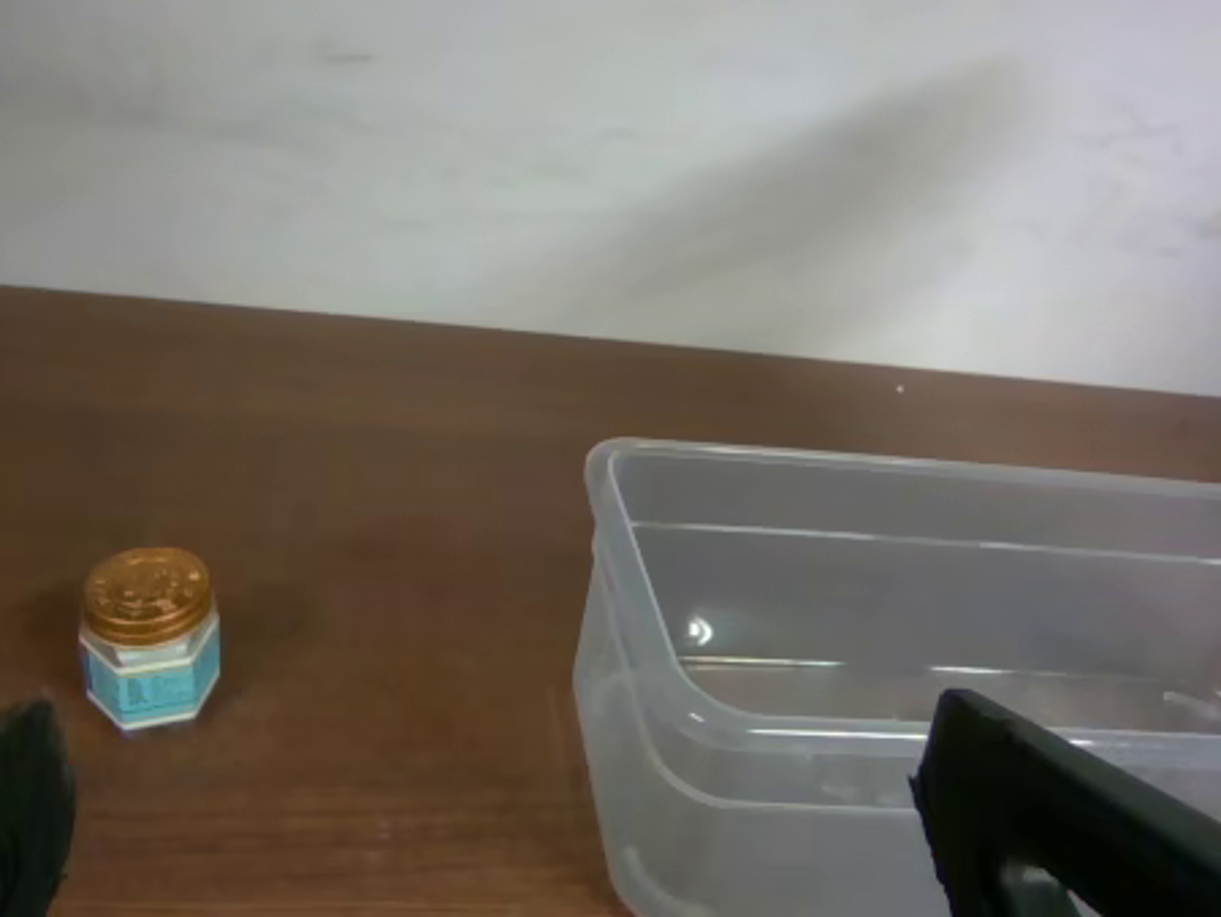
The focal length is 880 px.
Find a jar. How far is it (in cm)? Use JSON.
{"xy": [150, 614], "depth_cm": 27.6}
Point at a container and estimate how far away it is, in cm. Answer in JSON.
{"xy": [823, 587], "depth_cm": 35.0}
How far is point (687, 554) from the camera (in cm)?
33.7
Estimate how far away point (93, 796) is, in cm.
27.1
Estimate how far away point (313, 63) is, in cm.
54.1
